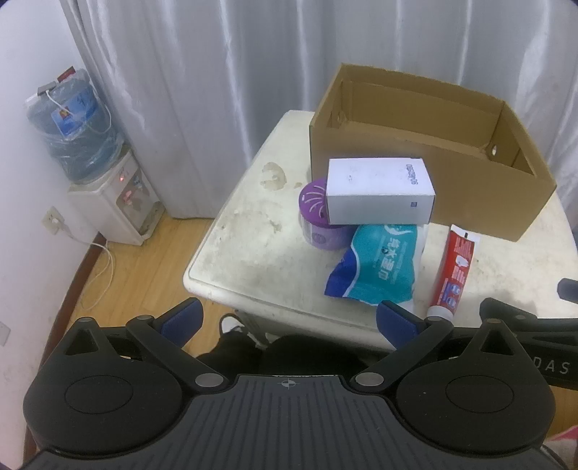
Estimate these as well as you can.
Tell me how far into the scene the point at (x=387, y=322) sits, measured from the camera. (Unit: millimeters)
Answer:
Looking through the camera, the point at (x=387, y=322) is about 115mm away.
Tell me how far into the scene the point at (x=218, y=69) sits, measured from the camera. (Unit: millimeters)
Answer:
Looking through the camera, the point at (x=218, y=69) is about 498mm away.
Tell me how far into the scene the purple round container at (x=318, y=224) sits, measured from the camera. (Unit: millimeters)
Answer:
Looking through the camera, the purple round container at (x=318, y=224) is about 260mm away.
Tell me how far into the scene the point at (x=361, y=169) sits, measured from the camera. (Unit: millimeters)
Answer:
Looking through the camera, the point at (x=361, y=169) is about 235mm away.
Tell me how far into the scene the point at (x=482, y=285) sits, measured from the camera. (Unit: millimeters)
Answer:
Looking through the camera, the point at (x=482, y=285) is about 260mm away.
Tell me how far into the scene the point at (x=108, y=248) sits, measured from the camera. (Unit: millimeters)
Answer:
Looking through the camera, the point at (x=108, y=248) is about 1054mm away.
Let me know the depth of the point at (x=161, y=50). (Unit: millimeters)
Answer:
The range from the camera to the point at (x=161, y=50) is 472mm.
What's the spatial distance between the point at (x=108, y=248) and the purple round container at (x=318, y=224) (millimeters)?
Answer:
Measured in 3D, the distance from the point at (x=108, y=248) to the purple round container at (x=318, y=224) is 1165mm.
